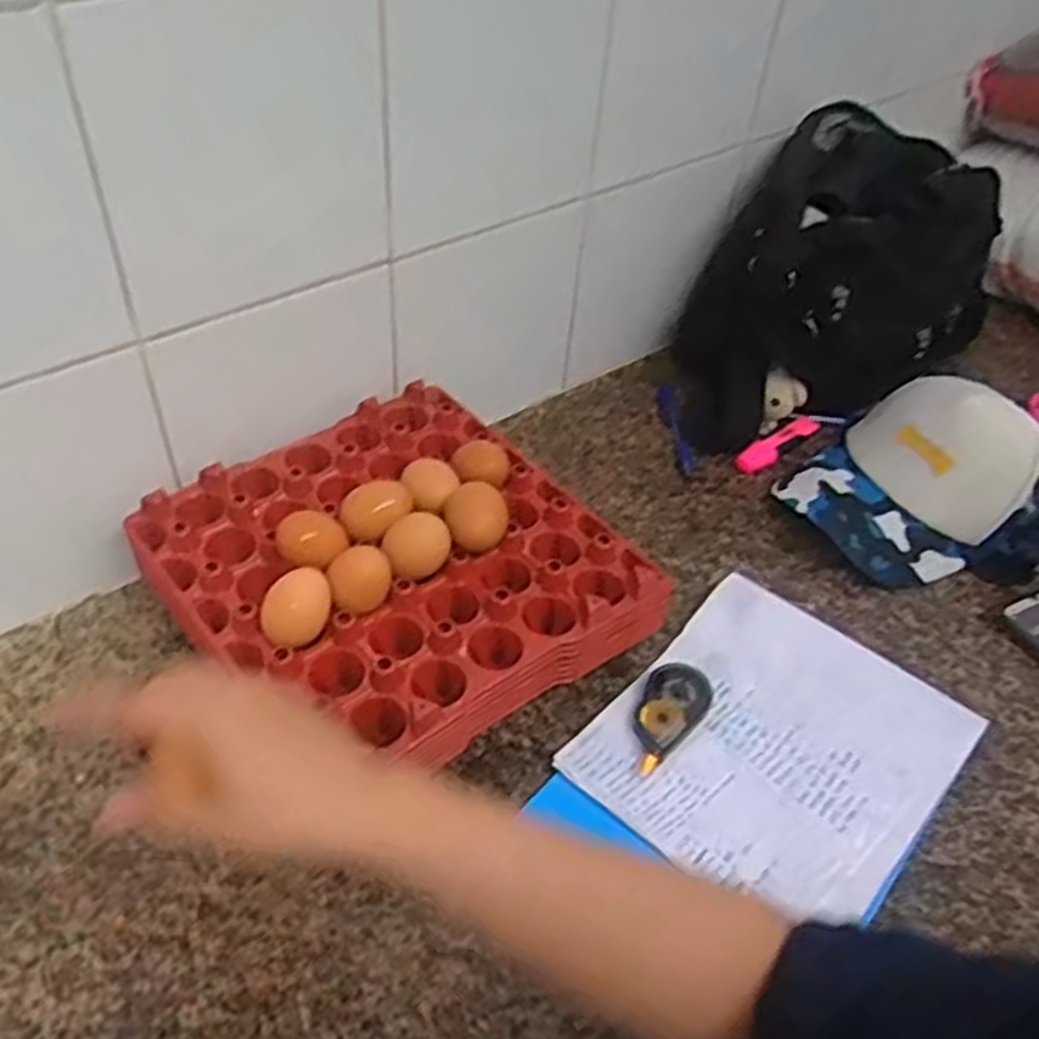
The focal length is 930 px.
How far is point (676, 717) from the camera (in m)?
0.662
